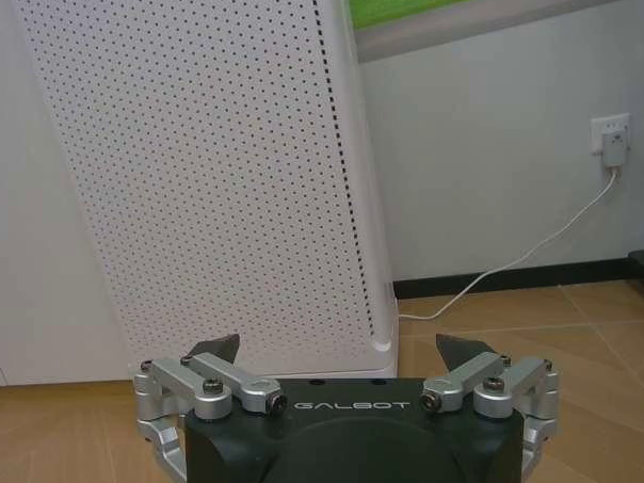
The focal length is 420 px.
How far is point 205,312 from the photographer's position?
2.633 feet

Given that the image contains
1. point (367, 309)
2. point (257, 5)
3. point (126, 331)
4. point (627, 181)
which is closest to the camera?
point (257, 5)

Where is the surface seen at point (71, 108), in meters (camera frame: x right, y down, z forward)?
(-0.445, -0.238, 0.737)

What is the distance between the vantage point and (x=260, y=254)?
0.744 meters

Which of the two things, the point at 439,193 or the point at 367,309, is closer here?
the point at 367,309

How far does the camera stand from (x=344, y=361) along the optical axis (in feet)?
2.526

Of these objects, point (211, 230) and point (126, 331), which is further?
point (126, 331)

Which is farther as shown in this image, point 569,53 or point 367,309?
point 569,53

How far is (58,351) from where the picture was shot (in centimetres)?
97.2

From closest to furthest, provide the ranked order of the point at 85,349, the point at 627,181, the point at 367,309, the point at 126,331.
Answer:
1. the point at 367,309
2. the point at 126,331
3. the point at 85,349
4. the point at 627,181

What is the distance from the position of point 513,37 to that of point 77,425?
1.389 metres

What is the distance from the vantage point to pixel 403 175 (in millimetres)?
1180

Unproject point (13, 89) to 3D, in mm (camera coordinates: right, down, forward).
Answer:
(-597, -295, 799)

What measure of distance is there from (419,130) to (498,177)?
24.6 cm

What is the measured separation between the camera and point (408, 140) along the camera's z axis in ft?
3.778

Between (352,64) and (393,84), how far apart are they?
39.0 cm

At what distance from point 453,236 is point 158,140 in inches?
32.60

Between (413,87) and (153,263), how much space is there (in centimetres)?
78.8

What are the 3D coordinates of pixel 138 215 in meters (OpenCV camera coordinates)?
(-0.342, -0.048, 0.772)

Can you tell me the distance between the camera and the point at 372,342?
0.751 meters

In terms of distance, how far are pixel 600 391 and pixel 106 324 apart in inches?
39.20

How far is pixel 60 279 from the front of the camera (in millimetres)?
910

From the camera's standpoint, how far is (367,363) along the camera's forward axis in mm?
762
